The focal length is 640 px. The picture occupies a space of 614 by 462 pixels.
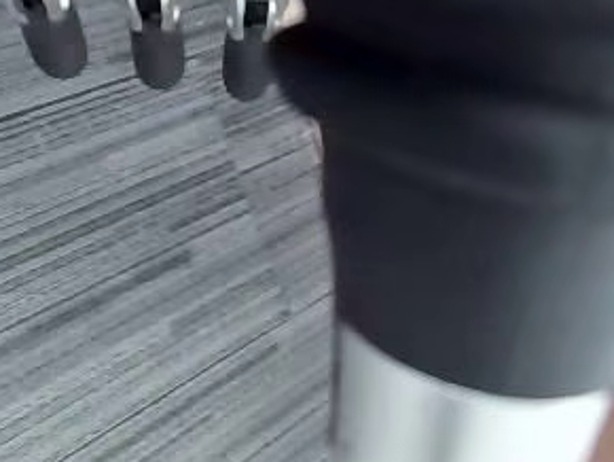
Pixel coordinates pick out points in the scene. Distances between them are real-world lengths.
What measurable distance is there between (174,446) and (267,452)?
12.1 cm

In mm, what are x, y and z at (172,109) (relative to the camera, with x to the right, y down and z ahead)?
(-143, -129, 652)

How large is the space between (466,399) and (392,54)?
3.2 centimetres

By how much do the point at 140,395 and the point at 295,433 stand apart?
20.8 cm

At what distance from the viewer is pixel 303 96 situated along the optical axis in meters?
0.06

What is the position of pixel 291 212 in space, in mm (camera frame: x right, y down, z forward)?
(-22, -23, 753)

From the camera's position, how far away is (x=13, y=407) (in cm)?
56.2

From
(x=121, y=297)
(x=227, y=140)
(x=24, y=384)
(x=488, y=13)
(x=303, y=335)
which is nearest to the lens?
(x=488, y=13)

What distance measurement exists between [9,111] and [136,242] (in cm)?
17.5

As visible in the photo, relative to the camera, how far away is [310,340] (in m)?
0.78

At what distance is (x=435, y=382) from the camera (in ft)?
0.21

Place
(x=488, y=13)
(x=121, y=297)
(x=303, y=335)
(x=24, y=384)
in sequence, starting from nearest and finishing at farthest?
1. (x=488, y=13)
2. (x=24, y=384)
3. (x=121, y=297)
4. (x=303, y=335)

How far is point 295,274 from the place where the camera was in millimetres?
758

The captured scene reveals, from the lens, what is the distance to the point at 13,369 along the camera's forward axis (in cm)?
56.1

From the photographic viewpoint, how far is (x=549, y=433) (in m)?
0.06

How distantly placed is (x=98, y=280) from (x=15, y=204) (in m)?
0.11

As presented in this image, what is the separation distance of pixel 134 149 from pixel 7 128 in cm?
12.5

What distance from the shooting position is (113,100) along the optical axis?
61.0 cm

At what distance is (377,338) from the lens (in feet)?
0.21

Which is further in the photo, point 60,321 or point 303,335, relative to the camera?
point 303,335

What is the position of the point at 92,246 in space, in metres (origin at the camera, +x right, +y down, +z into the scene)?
(-0.211, 0.014, 0.604)

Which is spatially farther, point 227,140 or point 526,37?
point 227,140
